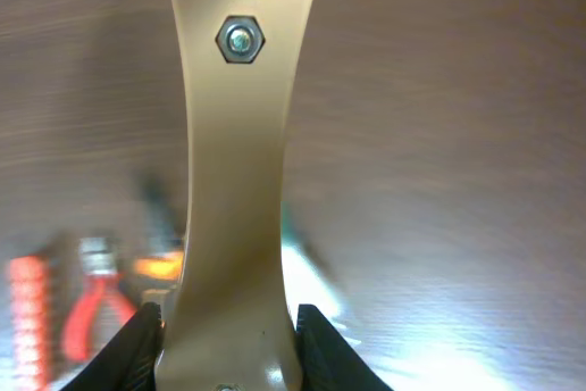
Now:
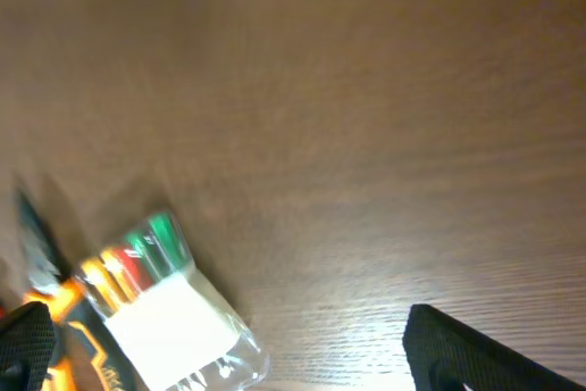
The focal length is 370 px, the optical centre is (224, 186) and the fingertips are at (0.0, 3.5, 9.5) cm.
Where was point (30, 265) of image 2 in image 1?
[149, 232]
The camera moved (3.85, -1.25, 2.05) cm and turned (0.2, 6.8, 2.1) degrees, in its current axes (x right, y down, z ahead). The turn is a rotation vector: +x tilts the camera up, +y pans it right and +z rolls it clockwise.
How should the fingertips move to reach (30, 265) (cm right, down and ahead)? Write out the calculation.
Same point in image 1: (149, 232)
Lens distortion: small
Without the rotation = (149, 232) rotated by (-0.2, -6.8, -2.1) degrees = (104, 238)
Parallax in x = 104 − 30 = 74 px
Pixels from centre = 104 − 224 = -120 px
Depth = (focal length × move right − pixels from centre × move ahead) ÷ parallax = (370 × 3.85 − (-120) × 2.05) ÷ 74 = (1424.5 − (-246)) ÷ 74 = 1670.5 ÷ 74 = 22.6 cm
Right of the camera ≈ -12.0 cm
Down from the camera ≈ 4.9 cm
From the fingertips = (right, down, depth) − fingertips = (-12.0, 4.9, 22.6) − (0.0, 3.5, 9.5) = (-12.0, 1.4, 13.1) cm
If I closed now, would that point be between the fingertips? no
